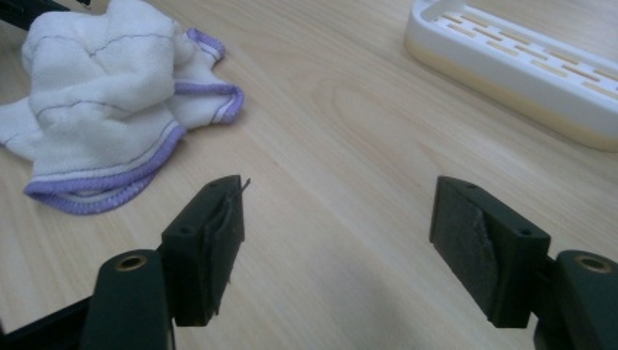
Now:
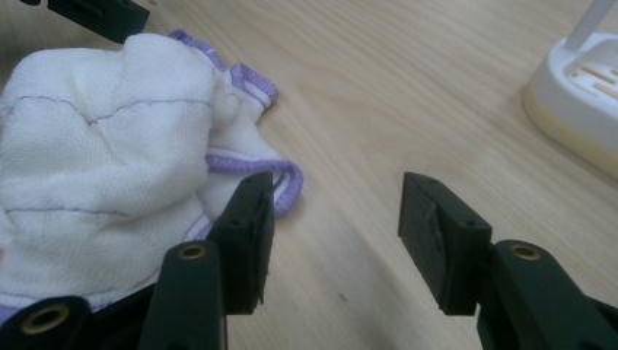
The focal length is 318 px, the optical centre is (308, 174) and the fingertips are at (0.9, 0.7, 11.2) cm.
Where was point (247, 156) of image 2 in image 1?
[203, 83]
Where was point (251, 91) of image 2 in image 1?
[204, 47]
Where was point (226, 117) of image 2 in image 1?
[185, 53]
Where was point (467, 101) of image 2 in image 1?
[364, 44]
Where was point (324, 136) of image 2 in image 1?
[260, 74]
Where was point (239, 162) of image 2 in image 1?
[197, 86]
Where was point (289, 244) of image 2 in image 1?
[238, 140]
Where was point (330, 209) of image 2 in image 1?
[267, 118]
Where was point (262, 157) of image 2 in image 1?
[214, 82]
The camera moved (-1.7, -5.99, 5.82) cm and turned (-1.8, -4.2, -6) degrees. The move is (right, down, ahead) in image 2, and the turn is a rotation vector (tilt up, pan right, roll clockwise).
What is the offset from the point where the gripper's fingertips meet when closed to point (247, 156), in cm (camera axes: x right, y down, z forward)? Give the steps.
Match in image 1: (203, 83)
Lens distortion: small
Corrected for the turn = (203, 83) rotated by (1.8, 4.2, 6) degrees = (238, 65)
Disparity in y = 65 - 156 = -91 px
Pixels from centre = 65 - 174 = -109 px
Depth = (focal length * move down - pixels from centre * move ahead) / disparity = (318 * (-5.99) - (-109) * 5.82) / (-91) = (-1904.82 - (-634.38)) / (-91) = -1270.44 / (-91) = 14.0 cm
Right of the camera = (x - centre x) * depth / focal length = (247 - 308) * 14.0 / 318 = -2.7 cm
Down from the camera = (y - centre y) * depth / focal length = (156 - 174) * 14.0 / 318 = -0.8 cm
Offset = (right, down, depth) - fingertips = (-2.7, -0.8, 14.0) - (0.9, 0.7, 11.2) = (-3.6, -1.5, 2.8) cm
Between the fingers? no
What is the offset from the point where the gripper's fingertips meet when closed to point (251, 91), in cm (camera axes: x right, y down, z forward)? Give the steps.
Match in image 1: (204, 47)
Lens distortion: small
Corrected for the turn = (204, 47) rotated by (1.8, 4.2, 6) degrees = (242, 29)
Disparity in y = 29 - 91 = -62 px
Pixels from centre = 29 - 174 = -145 px
Depth = (focal length * move down - pixels from centre * move ahead) / disparity = (318 * (-5.99) - (-145) * 5.82) / (-62) = (-1904.82 - (-843.9)) / (-62) = -1060.92 / (-62) = 17.1 cm
Right of the camera = (x - centre x) * depth / focal length = (251 - 308) * 17.1 / 318 = -3.1 cm
Down from the camera = (y - centre y) * depth / focal length = (91 - 174) * 17.1 / 318 = -4.5 cm
Offset = (right, down, depth) - fingertips = (-3.1, -4.5, 17.1) - (0.9, 0.7, 11.2) = (-4.0, -5.2, 5.9) cm
Between the fingers? no
